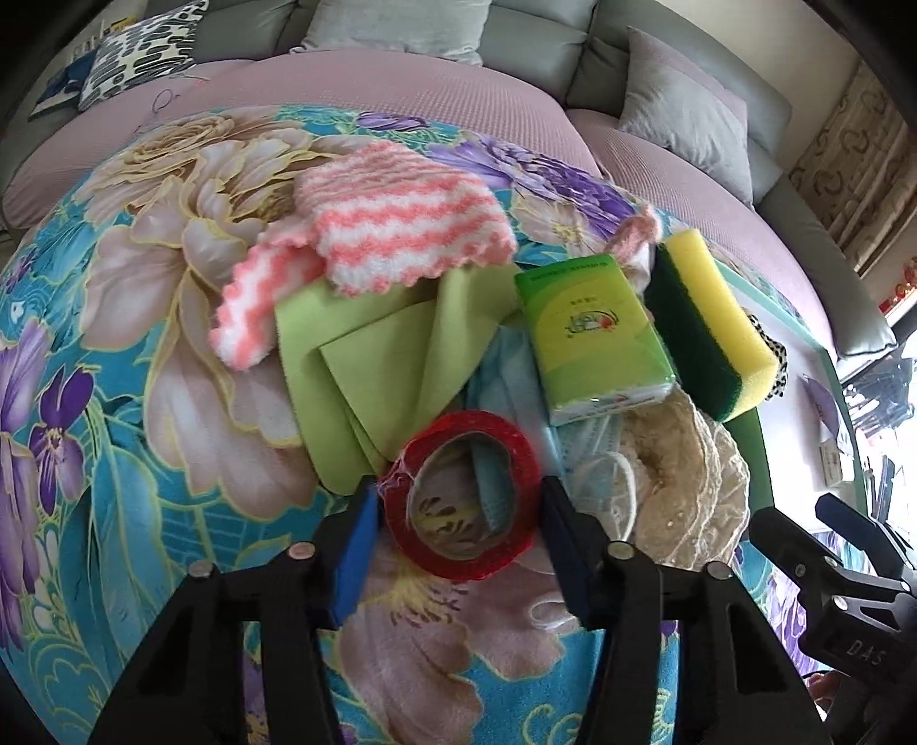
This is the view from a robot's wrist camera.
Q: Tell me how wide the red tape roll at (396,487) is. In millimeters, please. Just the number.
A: 55
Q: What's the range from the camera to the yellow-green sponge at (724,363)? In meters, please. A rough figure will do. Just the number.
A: 0.12
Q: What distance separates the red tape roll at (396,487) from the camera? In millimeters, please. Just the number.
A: 112
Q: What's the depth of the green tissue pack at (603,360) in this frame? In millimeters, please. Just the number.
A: 112
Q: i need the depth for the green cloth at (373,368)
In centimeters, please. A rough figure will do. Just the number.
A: 13
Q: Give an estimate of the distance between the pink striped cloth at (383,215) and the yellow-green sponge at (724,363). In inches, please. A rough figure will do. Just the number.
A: 6
